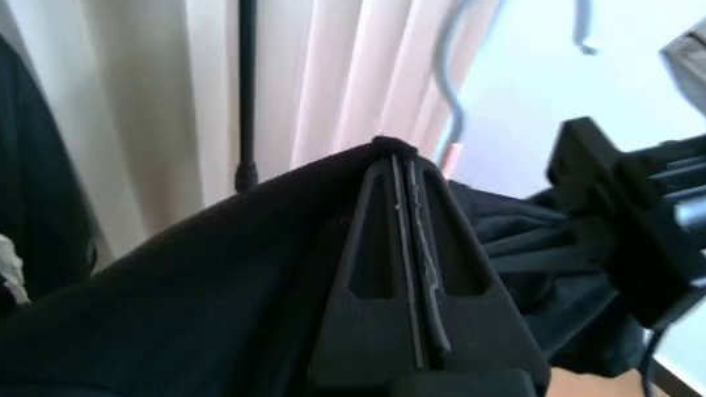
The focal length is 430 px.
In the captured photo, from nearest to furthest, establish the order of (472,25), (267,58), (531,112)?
(267,58) < (472,25) < (531,112)

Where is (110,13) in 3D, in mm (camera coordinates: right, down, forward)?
(-284, -217, 502)

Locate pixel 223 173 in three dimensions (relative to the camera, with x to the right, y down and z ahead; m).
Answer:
(-0.260, -0.051, 0.866)

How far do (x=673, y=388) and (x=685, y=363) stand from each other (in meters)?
0.114

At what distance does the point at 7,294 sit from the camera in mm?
406

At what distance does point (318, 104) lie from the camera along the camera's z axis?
92.0 centimetres

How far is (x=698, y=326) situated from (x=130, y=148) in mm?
1513

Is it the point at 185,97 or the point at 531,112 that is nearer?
the point at 185,97

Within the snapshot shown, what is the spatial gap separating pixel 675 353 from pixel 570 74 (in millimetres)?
921

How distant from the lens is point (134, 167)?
70.5 cm

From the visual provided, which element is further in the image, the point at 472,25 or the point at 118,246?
the point at 472,25

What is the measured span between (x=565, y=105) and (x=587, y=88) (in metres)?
0.082

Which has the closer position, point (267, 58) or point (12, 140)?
point (12, 140)

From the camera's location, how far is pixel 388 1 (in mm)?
827

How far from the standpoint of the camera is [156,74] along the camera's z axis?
1.969 ft

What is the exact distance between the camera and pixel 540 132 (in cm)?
138.1

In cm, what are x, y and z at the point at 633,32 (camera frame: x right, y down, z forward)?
(75.2, -44.7, 109.3)

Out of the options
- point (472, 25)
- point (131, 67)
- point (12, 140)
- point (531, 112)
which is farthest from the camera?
point (531, 112)

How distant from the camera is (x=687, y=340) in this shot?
4.048 ft

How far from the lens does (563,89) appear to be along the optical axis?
127.5 centimetres

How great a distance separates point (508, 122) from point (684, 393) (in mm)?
1027

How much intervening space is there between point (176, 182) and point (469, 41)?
821mm

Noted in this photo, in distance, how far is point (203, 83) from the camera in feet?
2.218
